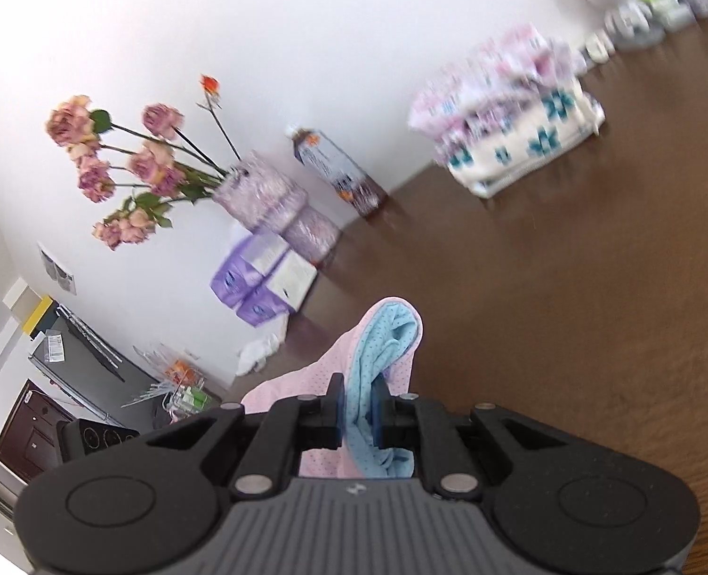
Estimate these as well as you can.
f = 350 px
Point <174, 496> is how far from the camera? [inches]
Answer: 2 inches.
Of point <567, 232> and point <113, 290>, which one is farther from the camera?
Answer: Point <113, 290>.
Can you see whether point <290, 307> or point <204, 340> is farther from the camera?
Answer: Point <204, 340>.
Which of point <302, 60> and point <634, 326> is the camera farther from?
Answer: Point <302, 60>.
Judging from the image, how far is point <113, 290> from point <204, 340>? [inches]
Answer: 23 inches.
